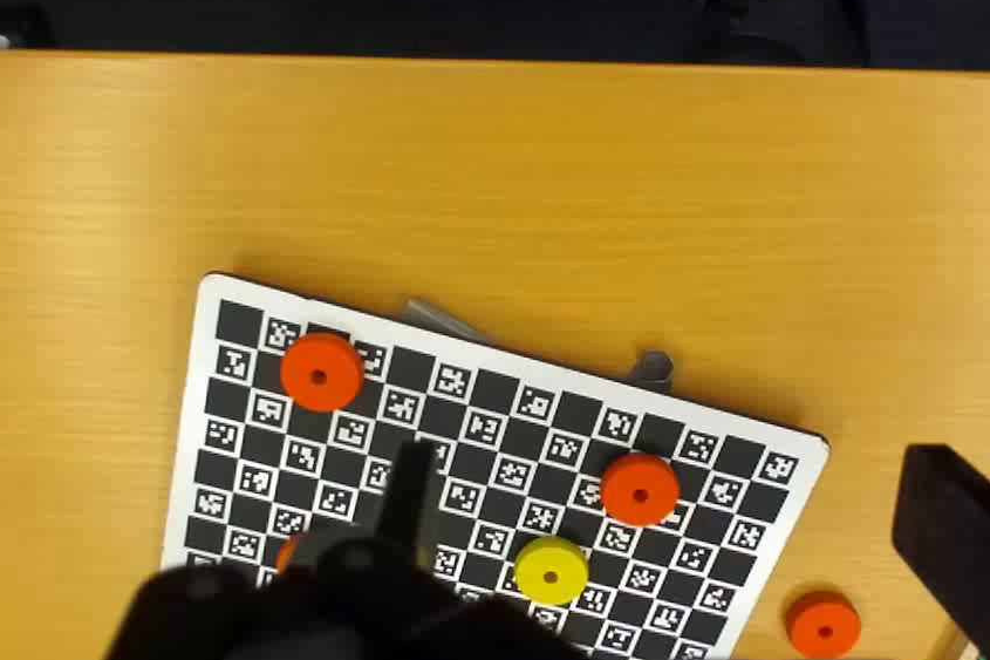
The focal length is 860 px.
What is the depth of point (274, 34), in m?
1.267
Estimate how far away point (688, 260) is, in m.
0.395
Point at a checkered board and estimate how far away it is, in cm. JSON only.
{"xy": [528, 421], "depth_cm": 40.3}
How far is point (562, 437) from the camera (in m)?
0.406
